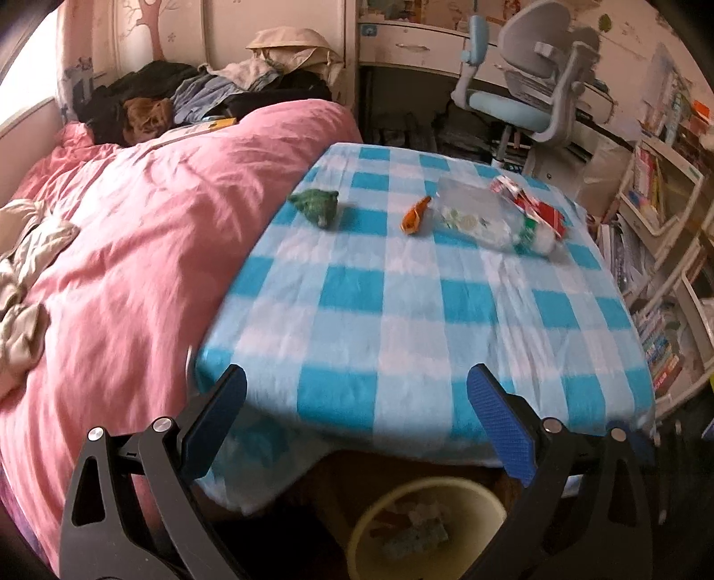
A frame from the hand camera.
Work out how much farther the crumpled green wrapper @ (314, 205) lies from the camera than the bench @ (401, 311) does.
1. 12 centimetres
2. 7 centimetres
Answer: 2
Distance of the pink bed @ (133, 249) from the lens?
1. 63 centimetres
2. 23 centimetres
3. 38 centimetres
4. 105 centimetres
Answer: 2
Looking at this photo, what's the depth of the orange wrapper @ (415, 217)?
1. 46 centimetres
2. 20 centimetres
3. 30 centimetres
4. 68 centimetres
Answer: 3
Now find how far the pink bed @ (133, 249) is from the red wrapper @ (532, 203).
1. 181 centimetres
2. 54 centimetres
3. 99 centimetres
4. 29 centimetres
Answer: 2
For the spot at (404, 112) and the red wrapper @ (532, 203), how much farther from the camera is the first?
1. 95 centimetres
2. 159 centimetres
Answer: 1
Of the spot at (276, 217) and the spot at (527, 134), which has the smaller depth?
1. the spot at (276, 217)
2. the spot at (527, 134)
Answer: 1
